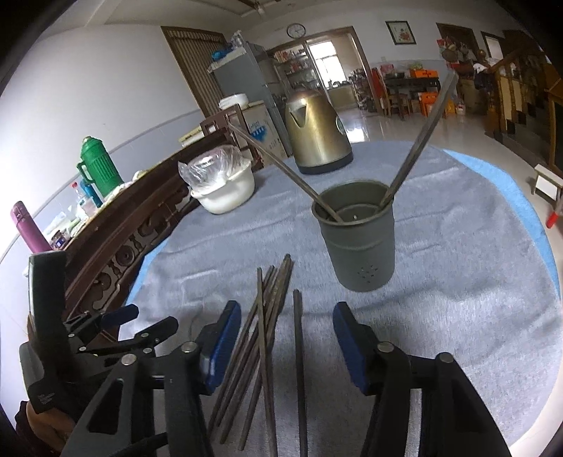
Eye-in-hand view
(1) Which one is deeper in the image, the grey cloth located at (457, 281) or point (254, 90)?
Solution: point (254, 90)
(2) I want to know how far the grey holder cup located at (362, 253) is from the camera.
Solution: 195 mm
(3) From the camera's point of view, is point (211, 239) or point (356, 92) farther away?
Solution: point (356, 92)
(4) What's the range from the camera to point (248, 228)?
Solution: 443 mm
(5) Range to point (392, 367)?
Solution: 64 mm
(6) In this picture, how far from the camera is point (280, 192)?
Solution: 521 mm
(7) Does point (298, 139) lie beyond 200 mm of the camera? Reply YES or NO.
Solution: YES
